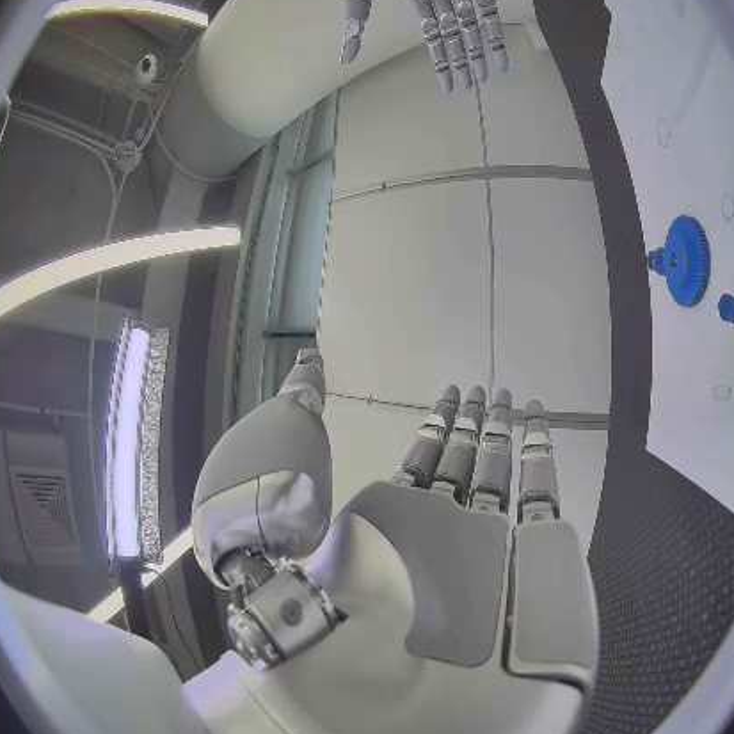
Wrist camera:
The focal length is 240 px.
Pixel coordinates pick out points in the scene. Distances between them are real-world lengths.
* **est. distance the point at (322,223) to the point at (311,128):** 2.9 feet
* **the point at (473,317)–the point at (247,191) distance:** 5.6 feet
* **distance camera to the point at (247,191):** 4.9 feet
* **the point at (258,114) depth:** 3.5 feet
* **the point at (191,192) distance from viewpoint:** 4.3 feet
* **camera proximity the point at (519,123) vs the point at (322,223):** the point at (519,123)
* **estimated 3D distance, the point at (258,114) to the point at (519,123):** 4.7 feet
